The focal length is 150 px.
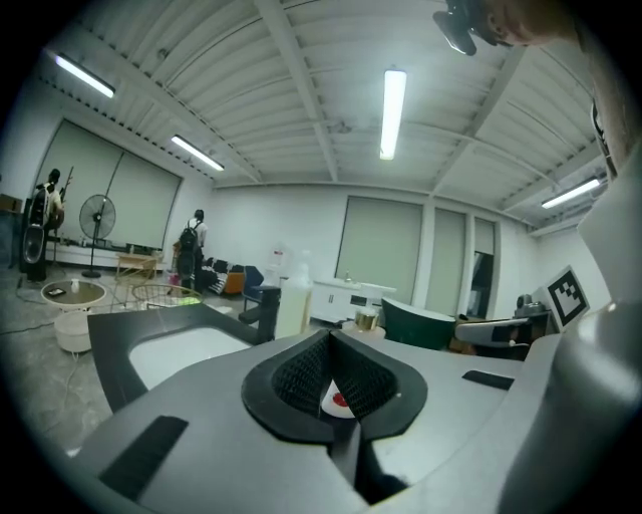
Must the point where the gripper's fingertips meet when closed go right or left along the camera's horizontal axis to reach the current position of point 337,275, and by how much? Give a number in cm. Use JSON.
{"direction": "right", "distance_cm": 22.2}

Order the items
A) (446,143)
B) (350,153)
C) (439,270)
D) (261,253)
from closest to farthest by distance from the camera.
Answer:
(446,143), (350,153), (439,270), (261,253)

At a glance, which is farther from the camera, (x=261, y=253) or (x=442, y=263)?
(x=261, y=253)

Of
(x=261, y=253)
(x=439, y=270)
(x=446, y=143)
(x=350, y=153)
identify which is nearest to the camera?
(x=446, y=143)

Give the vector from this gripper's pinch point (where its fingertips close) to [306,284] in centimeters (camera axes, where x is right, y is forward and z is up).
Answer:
(-5.9, 28.5, -2.0)

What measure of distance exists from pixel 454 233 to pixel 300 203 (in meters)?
3.348

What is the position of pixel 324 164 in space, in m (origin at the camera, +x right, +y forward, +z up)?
(-0.025, 2.632, 1.763)

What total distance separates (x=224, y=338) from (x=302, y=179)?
3248mm

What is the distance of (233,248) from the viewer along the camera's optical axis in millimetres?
3367

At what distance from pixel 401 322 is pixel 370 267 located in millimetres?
1182

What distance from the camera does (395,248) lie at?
111.00 inches

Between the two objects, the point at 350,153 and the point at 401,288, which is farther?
the point at 401,288

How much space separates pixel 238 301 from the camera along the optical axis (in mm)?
2521

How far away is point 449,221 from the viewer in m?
2.625

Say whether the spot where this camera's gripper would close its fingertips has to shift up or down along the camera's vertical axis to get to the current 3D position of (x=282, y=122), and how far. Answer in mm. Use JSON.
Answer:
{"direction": "up", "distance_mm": 1965}

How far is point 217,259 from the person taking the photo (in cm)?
341.4

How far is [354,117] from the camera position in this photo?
1300 mm

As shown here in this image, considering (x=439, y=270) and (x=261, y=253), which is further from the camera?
(x=261, y=253)

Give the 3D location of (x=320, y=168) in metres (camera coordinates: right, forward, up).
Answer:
(-0.106, 2.779, 1.767)

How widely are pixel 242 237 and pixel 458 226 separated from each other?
15.926 feet

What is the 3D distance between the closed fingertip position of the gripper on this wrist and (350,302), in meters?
2.295

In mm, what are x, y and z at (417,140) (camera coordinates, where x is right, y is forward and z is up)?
(1261, 1597, 1607)

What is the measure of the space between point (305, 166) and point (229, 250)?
2646mm

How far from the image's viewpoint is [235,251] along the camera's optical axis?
334.6 centimetres

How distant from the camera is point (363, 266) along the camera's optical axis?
9.484ft

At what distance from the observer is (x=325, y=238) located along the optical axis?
3011 mm

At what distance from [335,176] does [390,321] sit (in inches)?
107.00
